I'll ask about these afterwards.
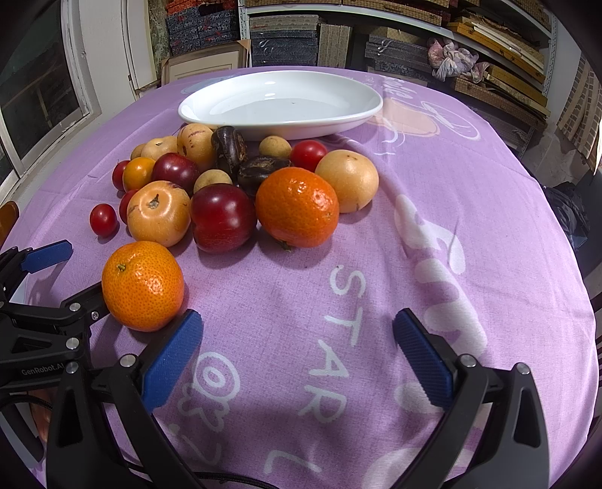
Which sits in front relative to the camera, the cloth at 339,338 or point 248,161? cloth at 339,338
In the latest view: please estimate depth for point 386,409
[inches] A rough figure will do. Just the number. 3
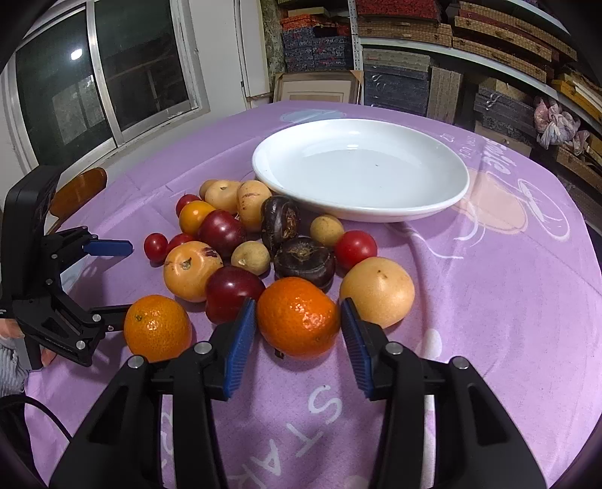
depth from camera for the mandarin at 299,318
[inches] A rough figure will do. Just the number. 4
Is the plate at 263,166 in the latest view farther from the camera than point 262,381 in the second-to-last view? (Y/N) Y
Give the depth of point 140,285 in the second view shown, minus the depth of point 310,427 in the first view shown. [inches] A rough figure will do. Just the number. 4
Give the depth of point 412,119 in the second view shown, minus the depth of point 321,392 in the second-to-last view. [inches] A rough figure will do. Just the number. 15
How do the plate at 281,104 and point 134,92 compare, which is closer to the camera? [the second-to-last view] plate at 281,104
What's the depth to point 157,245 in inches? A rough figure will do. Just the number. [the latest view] 7
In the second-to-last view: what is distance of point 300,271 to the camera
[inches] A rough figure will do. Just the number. 5
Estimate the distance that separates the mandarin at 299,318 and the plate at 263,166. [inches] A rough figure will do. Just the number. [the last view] 7
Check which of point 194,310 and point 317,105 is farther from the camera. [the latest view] point 317,105
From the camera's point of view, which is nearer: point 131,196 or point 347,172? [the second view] point 347,172
